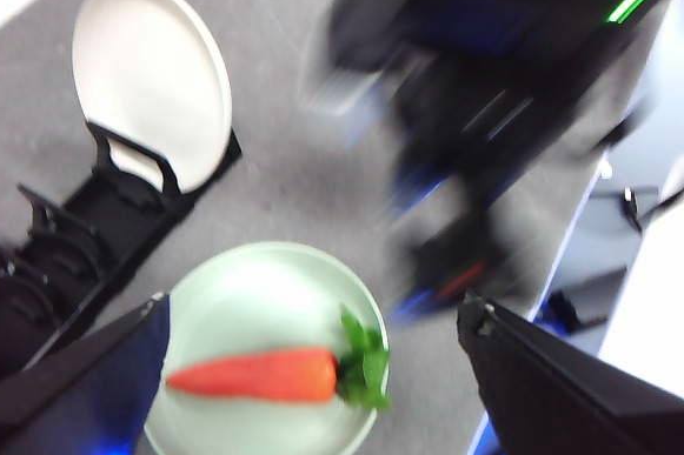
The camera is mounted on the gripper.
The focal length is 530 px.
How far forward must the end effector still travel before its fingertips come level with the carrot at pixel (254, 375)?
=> 23 centimeters along the approach axis.
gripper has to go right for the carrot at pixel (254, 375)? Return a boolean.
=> false
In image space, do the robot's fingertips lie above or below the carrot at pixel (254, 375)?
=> In the picture, the robot's fingertips are above the carrot at pixel (254, 375).
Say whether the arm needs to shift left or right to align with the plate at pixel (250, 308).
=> I'm going with left.
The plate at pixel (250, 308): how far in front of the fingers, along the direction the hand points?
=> 29 centimeters in the pointing direction.
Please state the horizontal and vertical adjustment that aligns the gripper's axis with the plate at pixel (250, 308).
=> Move the gripper 6 centimeters to the left and 18 centimeters down.
